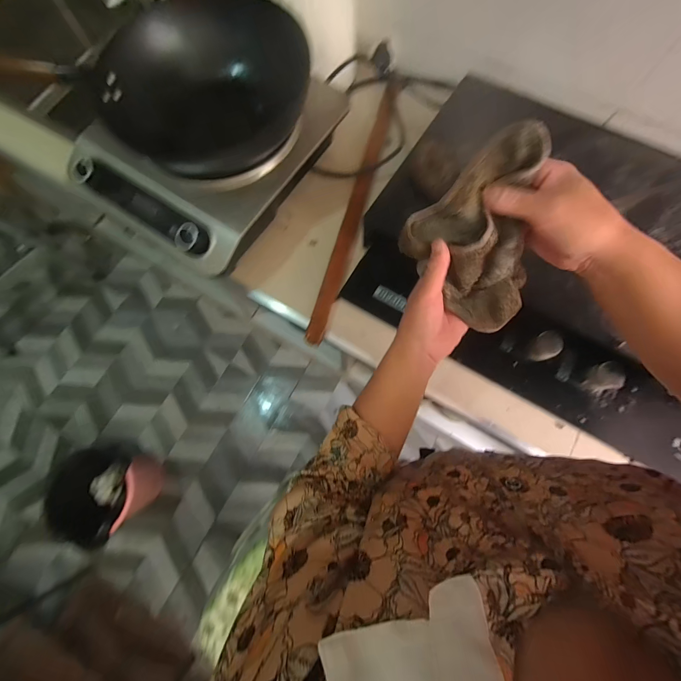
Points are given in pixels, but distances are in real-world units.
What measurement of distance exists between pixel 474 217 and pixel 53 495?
134.2 centimetres

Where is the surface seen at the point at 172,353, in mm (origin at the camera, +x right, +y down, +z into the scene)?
(-708, 55, 1309)

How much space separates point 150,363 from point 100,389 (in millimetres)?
204

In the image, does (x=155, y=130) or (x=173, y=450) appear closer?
(x=155, y=130)

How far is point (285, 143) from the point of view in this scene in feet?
1.674

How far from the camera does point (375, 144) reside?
57.3cm

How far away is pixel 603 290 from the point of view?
271 millimetres

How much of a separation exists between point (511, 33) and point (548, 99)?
0.126 metres

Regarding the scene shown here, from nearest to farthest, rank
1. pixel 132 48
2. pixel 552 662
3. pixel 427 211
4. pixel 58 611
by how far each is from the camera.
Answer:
pixel 552 662
pixel 427 211
pixel 132 48
pixel 58 611

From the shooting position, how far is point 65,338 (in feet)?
4.248

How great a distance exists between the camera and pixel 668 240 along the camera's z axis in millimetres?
445

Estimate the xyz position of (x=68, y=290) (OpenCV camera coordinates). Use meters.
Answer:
(-1.188, -0.220, 1.354)

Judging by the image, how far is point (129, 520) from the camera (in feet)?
3.488

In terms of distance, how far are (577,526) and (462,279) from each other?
212 mm

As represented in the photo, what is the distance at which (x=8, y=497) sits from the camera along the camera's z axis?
111.5cm

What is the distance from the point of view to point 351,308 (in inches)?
20.37

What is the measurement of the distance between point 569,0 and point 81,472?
1.638m

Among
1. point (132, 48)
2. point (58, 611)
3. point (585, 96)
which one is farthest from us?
point (58, 611)

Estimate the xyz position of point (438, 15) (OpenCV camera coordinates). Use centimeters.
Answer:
(16.9, -55.8, 53.2)

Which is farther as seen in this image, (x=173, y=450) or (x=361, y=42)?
(x=173, y=450)

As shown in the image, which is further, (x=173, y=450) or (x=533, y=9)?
(x=173, y=450)

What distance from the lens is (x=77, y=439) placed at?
1222 millimetres

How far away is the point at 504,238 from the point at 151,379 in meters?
1.419
